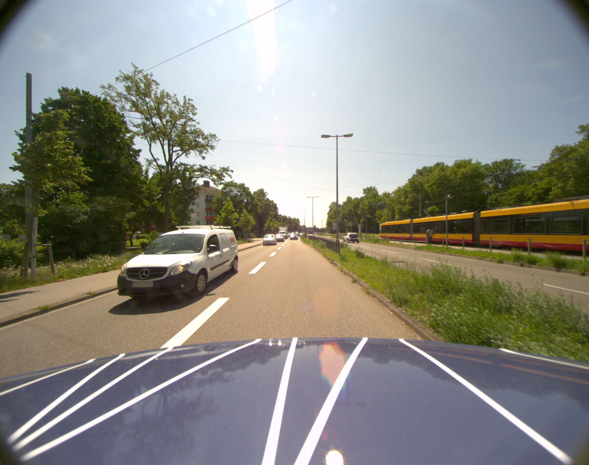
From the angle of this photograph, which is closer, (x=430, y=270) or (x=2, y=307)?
(x=2, y=307)

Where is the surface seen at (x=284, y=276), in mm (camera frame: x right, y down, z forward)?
(-416, 1589, 7943)

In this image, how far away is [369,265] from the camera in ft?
29.7

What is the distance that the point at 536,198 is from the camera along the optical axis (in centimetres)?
4359

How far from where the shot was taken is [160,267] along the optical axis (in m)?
4.77

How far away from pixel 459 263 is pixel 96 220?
2144 cm

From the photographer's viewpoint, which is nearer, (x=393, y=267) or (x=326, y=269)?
(x=393, y=267)

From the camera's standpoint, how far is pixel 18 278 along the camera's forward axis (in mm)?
6425

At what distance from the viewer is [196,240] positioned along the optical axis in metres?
6.05

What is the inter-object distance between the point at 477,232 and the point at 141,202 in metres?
31.7

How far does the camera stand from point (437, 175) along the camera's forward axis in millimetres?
65004

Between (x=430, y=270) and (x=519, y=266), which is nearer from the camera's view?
(x=430, y=270)

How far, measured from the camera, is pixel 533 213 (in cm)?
1472

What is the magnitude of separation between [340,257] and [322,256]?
2.09m

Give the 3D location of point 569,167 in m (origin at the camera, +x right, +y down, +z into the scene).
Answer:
(49.73, -12.18, 37.62)

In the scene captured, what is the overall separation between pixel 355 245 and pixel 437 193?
5841cm

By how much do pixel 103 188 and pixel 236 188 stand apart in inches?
1275

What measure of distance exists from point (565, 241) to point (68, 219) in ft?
96.8

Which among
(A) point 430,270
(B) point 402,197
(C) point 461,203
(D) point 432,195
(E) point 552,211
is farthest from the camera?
(B) point 402,197

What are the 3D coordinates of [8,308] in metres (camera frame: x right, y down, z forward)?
(-6.63, 1.70, 4.77)

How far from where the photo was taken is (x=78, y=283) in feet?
23.0

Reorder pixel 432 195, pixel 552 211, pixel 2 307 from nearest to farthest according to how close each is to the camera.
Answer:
pixel 2 307 → pixel 552 211 → pixel 432 195

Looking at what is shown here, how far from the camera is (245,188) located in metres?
47.5
